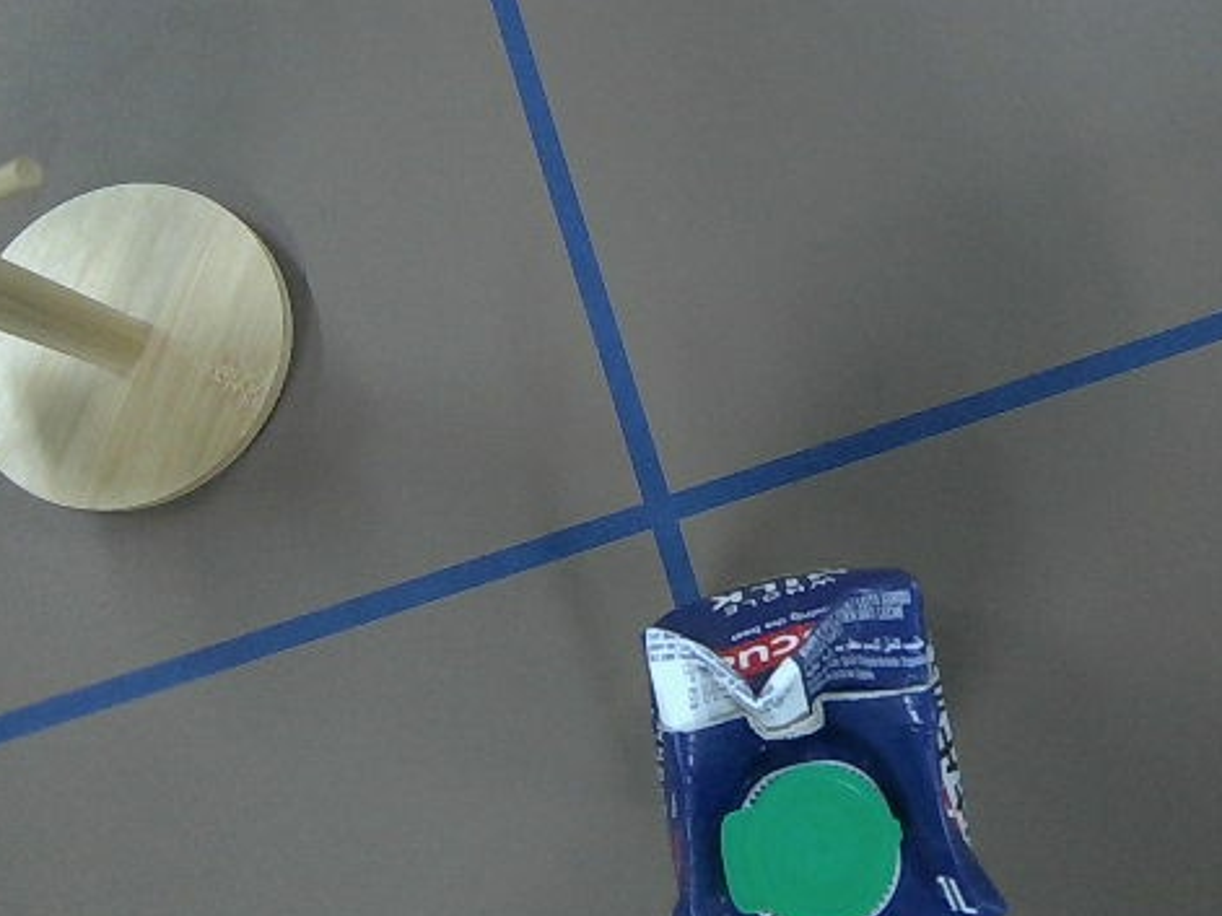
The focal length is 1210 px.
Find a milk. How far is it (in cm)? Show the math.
Pixel: (813, 730)
Edges: (662, 776), (957, 752)
Span in pixels = √((957 - 662)² + (776 - 752)²) = 296 px
True span ≈ 6.1 cm
Distance from the camera = focal length × true span / span in pixels = 1210 × 6.1 / 296 = 24.9 cm
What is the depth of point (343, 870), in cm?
42.6
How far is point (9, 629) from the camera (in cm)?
45.0
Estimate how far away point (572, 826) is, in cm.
42.6
